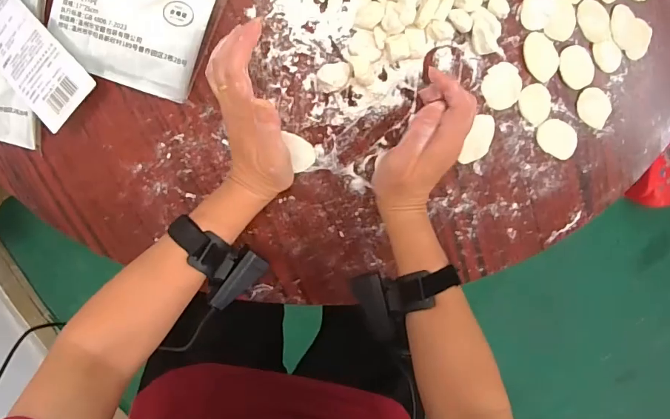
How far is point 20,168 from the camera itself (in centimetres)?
47.3

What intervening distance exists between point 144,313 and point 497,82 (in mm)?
407

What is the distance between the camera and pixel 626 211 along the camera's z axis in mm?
1306

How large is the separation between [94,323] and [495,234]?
17.28 inches

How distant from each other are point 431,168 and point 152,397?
0.41 meters

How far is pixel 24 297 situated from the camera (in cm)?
136.0

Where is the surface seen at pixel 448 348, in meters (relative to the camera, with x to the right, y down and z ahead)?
(0.101, 0.122, 0.381)

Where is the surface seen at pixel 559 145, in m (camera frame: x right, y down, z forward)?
(0.259, -0.069, 0.475)

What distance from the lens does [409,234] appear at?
1.387 ft

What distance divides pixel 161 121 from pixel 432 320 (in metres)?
0.34

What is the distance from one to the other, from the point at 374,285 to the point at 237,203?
6.16 inches

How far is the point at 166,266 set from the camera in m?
0.37

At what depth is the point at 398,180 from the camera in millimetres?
410

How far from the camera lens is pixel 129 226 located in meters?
0.51

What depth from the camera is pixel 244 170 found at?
39.9 cm

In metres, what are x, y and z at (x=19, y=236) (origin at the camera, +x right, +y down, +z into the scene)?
(-1.133, 0.114, 1.361)

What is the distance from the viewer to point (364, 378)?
0.66m
